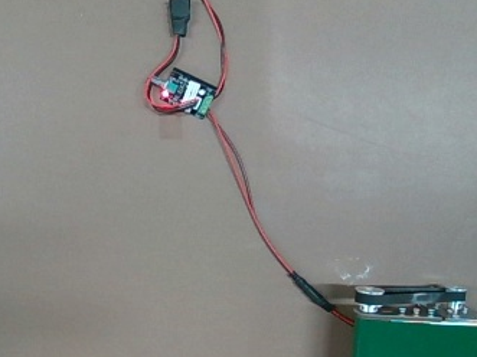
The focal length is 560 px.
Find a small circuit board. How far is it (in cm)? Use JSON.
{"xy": [183, 88], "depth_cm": 55.9}
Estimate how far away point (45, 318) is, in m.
0.596
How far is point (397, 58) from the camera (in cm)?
57.0
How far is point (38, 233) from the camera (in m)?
0.584
